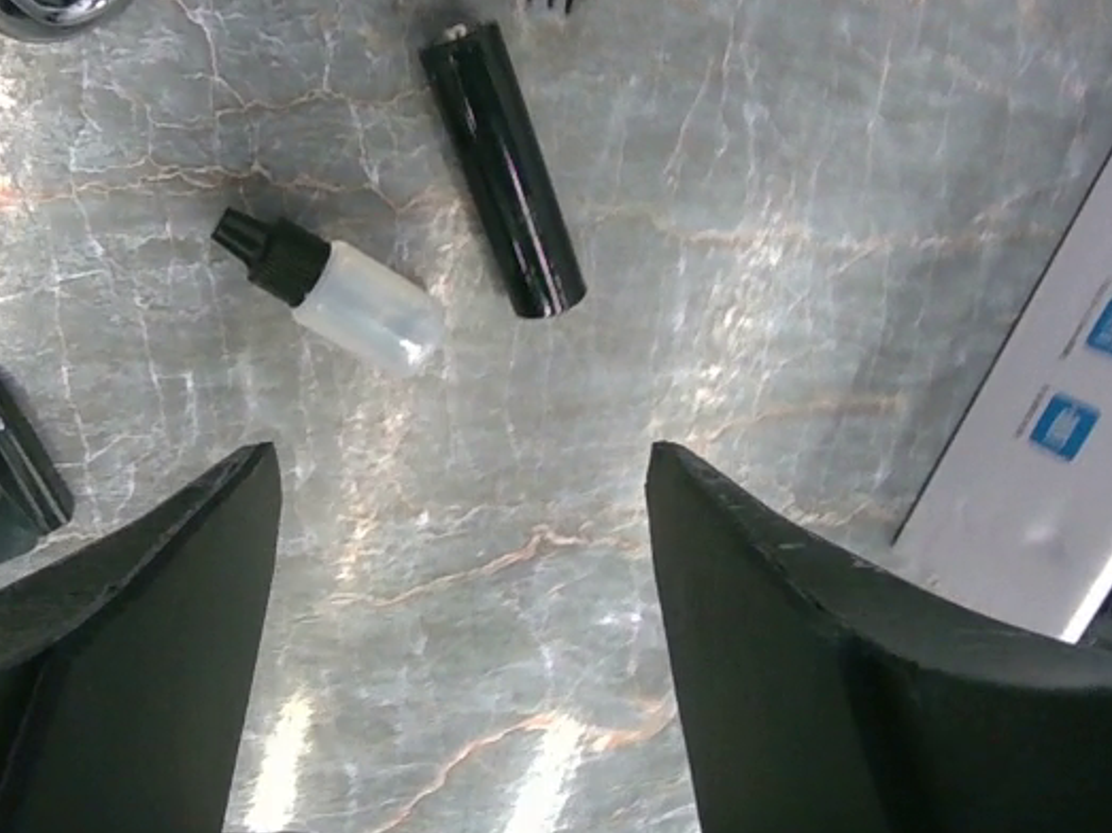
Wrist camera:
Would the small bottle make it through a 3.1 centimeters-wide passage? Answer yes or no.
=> yes
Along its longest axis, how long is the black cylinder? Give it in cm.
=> approximately 6.7 centimeters
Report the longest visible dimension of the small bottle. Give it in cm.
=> approximately 5.4 centimeters
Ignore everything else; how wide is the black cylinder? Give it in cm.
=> approximately 1.7 centimeters
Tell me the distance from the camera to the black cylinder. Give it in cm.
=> approximately 19.2 centimeters
